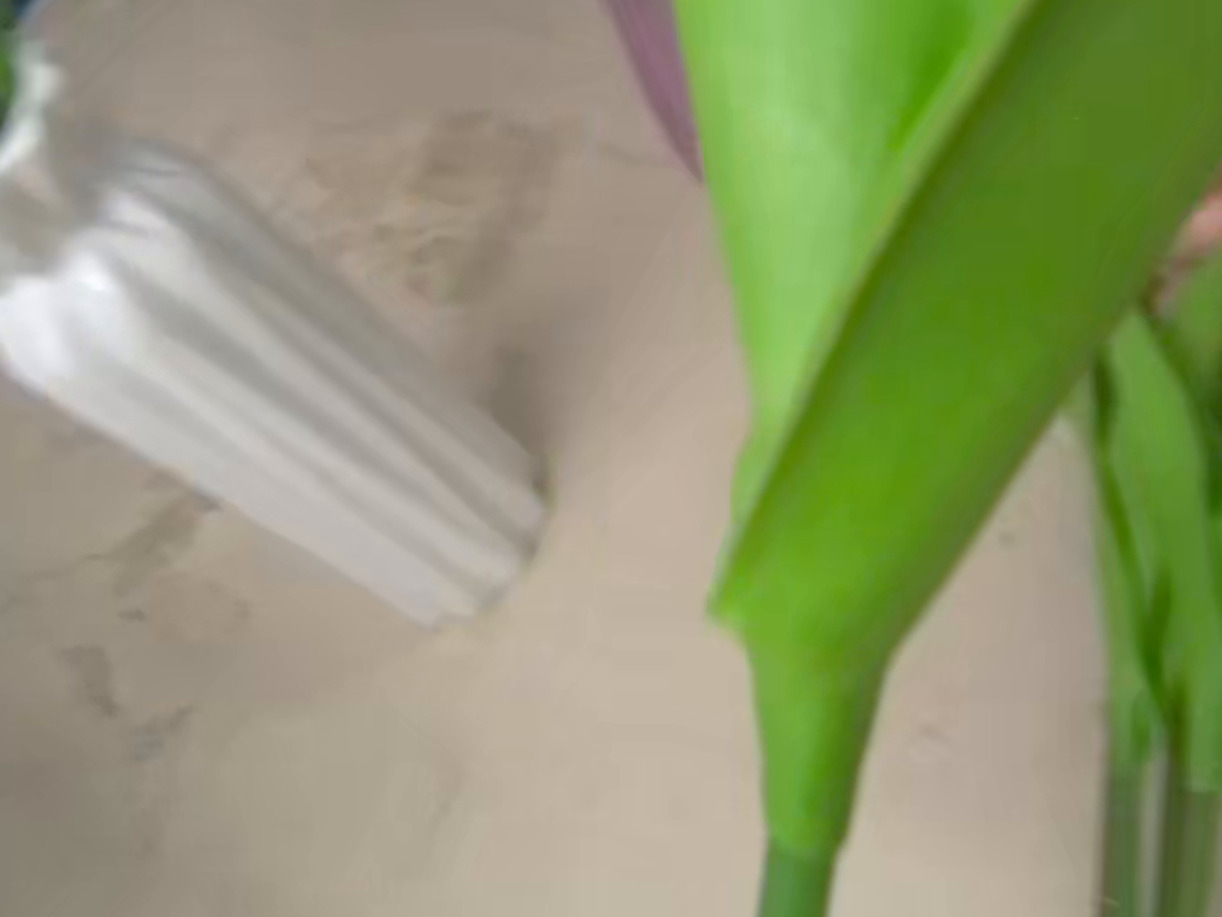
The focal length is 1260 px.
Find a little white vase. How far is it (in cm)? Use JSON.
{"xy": [149, 308], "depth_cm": 26.9}
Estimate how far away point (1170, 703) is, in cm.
27.4
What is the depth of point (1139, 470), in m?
0.28
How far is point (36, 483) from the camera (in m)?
0.50
